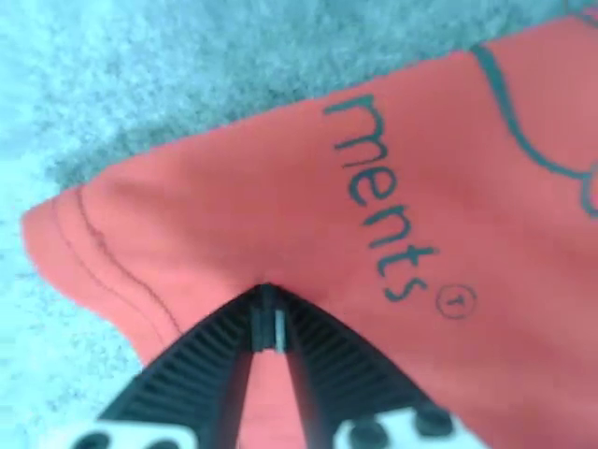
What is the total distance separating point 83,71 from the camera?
0.348 feet

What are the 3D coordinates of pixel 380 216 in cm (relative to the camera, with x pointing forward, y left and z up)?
(10.9, -2.1, 0.2)

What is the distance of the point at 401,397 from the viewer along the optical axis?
0.086 metres

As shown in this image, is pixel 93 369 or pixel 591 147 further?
pixel 93 369

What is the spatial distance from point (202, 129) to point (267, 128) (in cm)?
2.0

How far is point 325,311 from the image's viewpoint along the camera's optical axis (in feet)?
0.368

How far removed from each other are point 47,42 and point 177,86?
33 mm

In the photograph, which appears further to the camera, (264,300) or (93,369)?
(93,369)

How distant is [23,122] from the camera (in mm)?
111

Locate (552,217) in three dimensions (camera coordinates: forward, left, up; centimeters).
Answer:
(10.6, -6.4, 0.2)

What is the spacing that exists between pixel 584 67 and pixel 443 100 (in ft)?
0.102

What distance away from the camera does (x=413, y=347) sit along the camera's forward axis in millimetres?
121

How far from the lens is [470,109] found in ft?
0.324

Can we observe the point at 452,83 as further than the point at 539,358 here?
No

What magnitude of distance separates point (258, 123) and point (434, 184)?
46 millimetres

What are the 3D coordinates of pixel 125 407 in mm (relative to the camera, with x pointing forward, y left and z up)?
(83, 34, -35)

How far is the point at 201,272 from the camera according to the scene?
11.4 cm

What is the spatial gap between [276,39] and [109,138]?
0.051m

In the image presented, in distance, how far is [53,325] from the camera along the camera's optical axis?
0.134m

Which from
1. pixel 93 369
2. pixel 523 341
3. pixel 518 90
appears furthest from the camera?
pixel 93 369

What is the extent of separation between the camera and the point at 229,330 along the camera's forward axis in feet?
0.348

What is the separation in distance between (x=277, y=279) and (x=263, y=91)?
1.98 inches

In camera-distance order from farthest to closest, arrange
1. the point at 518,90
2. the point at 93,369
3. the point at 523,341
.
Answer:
the point at 93,369
the point at 523,341
the point at 518,90
